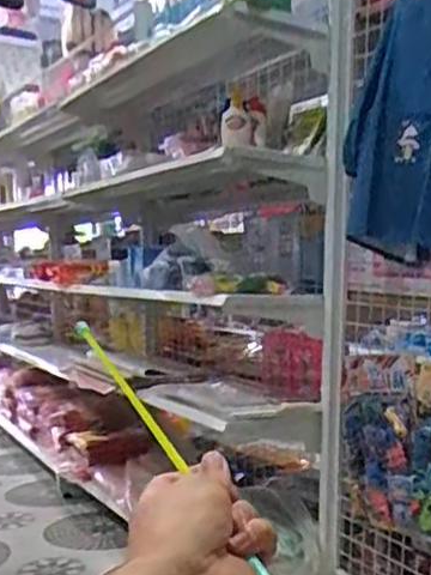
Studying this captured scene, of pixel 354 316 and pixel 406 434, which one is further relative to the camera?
pixel 354 316

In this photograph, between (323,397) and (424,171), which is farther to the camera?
(323,397)

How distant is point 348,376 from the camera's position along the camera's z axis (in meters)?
1.721

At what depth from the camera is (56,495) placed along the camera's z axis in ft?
8.624

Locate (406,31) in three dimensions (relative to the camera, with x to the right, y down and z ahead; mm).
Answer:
(383, -500, 1549)

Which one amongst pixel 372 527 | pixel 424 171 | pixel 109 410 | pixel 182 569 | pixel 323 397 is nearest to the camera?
pixel 182 569

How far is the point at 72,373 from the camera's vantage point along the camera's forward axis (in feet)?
7.984

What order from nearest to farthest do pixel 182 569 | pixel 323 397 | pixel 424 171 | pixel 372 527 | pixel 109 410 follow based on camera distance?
pixel 182 569
pixel 424 171
pixel 372 527
pixel 323 397
pixel 109 410

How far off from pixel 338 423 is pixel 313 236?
1.876ft

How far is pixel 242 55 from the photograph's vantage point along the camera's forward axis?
206.0 cm

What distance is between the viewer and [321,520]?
179.2 centimetres

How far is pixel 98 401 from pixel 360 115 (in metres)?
1.527

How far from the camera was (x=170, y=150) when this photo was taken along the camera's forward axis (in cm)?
262.2

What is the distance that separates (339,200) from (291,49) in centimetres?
43.6

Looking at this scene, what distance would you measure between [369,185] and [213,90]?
88.5 centimetres

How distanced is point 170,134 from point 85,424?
1.081 m

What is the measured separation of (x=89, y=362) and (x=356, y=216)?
1126 millimetres

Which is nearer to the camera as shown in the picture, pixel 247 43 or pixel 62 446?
pixel 247 43

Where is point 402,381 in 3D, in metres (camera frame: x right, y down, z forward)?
(0.403, 0.200, 1.561)

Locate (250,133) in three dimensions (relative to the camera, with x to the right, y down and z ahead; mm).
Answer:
(91, -368, 1908)

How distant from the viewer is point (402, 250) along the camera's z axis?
1556 millimetres

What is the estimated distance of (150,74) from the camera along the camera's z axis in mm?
2316

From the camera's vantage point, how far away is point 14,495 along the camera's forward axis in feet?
8.982
